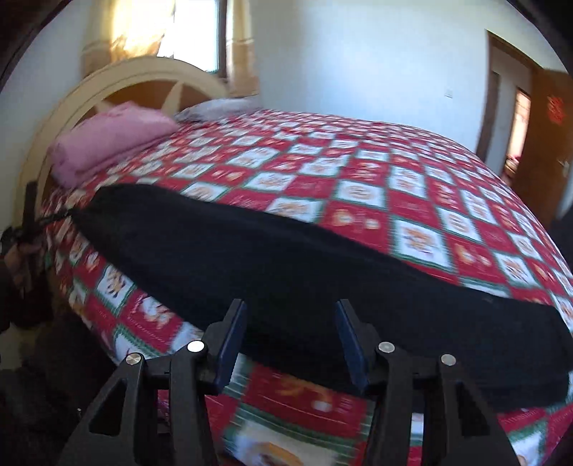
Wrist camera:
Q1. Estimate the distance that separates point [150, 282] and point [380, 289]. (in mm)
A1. 247 mm.

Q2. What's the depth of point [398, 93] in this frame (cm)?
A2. 162.1 cm.

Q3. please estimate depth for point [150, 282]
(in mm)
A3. 215 mm.

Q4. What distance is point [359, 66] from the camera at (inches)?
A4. 62.6 in.

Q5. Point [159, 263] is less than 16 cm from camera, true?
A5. No.

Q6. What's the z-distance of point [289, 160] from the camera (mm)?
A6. 502 mm.

